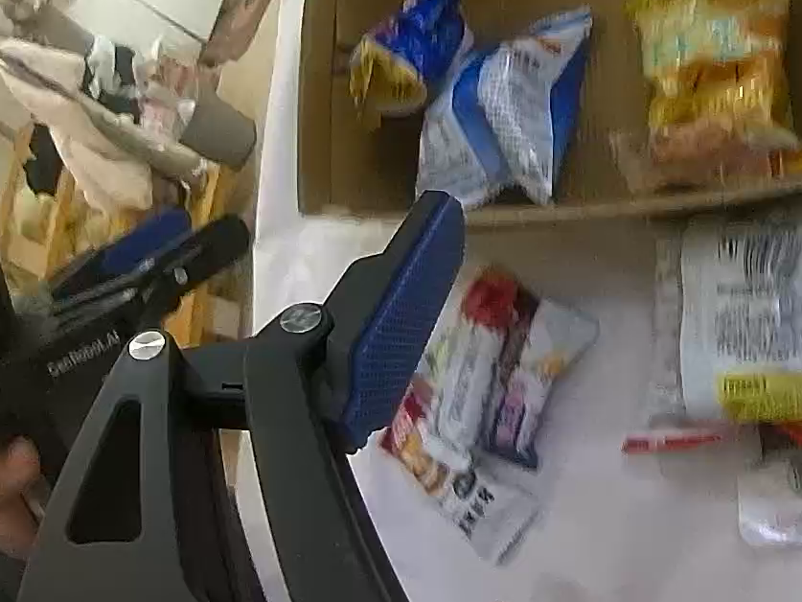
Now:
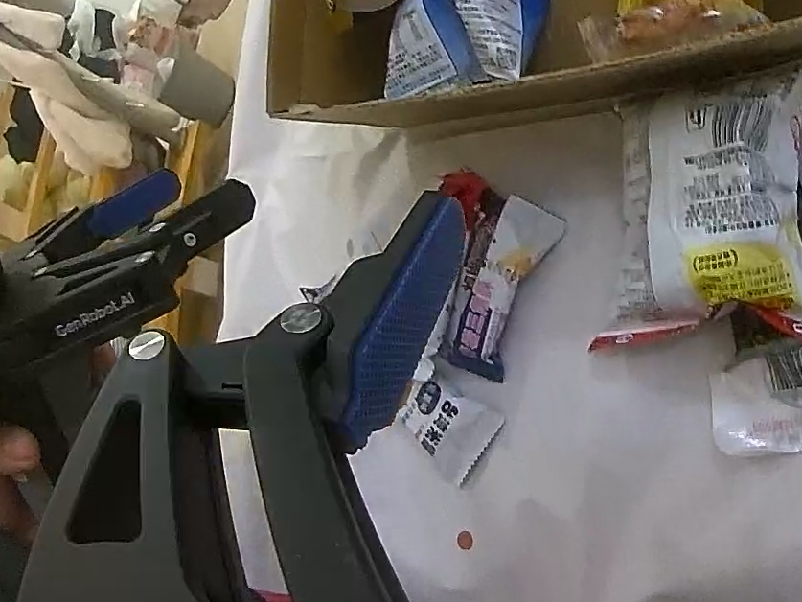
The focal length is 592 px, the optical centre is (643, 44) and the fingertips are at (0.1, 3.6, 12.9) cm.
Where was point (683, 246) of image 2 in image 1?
[714, 369]
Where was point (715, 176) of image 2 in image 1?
[745, 305]
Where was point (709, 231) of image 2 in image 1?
[739, 357]
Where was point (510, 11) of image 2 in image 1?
[539, 118]
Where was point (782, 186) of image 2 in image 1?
out of view
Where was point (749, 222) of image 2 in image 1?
[778, 352]
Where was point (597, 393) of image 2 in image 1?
[628, 487]
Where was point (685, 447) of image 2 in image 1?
[712, 538]
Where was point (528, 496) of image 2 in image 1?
[561, 574]
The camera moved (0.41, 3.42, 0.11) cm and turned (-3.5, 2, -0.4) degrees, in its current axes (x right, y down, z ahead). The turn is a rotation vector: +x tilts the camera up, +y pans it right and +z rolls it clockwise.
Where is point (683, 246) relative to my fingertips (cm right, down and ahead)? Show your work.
Match in image 1: (714, 369)
Lens distortion: too large to triangulate
Depth ≈ 18.8 cm
Right of the camera ≈ 1.3 cm
Down from the camera ≈ 6.7 cm
From the fingertips = (right, down, depth) - fingertips = (1.3, 6.7, 18.8) - (0.1, 3.6, 12.9) = (1.2, 3.1, 5.9) cm
Between the fingers? no
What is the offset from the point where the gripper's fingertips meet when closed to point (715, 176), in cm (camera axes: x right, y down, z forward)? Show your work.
Match in image 1: (745, 305)
Lens distortion: too large to triangulate
Depth ≈ 19.0 cm
Right of the camera ≈ 2.4 cm
Down from the camera ≈ 4.4 cm
From the fingertips = (right, down, depth) - fingertips = (2.4, 4.4, 19.0) - (0.1, 3.6, 12.9) = (2.3, 0.8, 6.1) cm
Between the fingers? no
